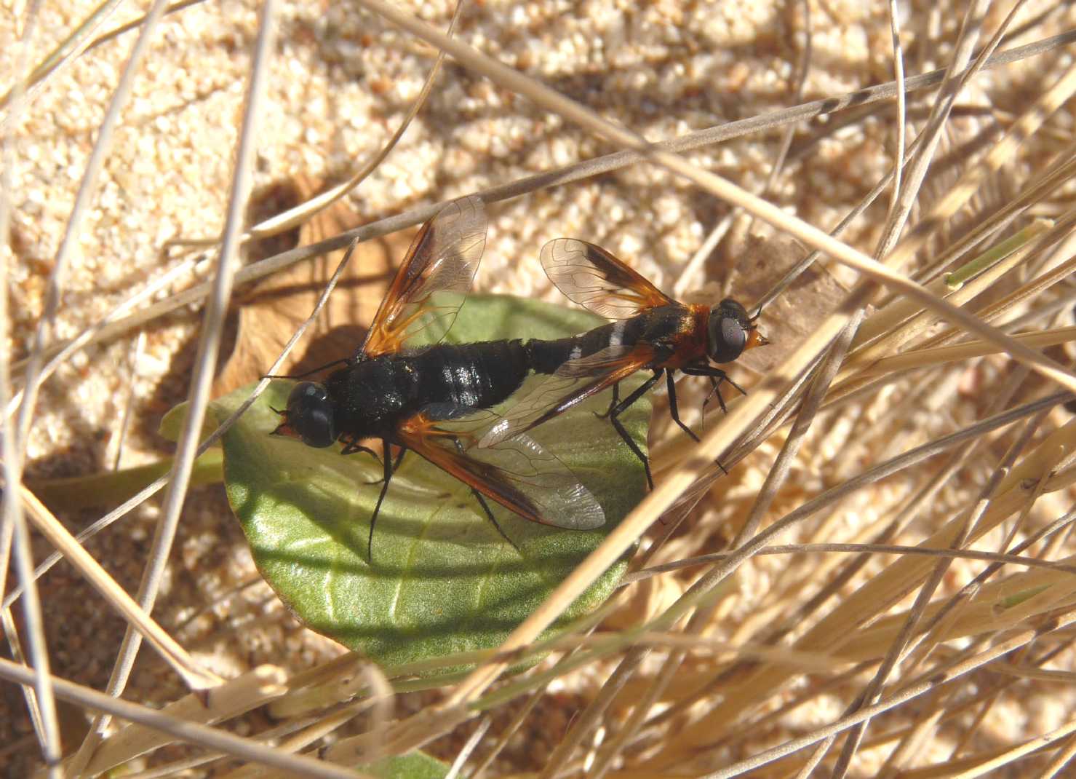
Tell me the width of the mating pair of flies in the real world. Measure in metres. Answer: 0.018 metres.
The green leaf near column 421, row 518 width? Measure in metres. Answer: 0.019 metres.
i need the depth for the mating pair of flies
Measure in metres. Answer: 0.077 metres.
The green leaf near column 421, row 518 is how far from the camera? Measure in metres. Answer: 0.073 metres.
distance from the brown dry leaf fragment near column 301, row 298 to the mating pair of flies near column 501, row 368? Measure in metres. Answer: 0.014 metres.
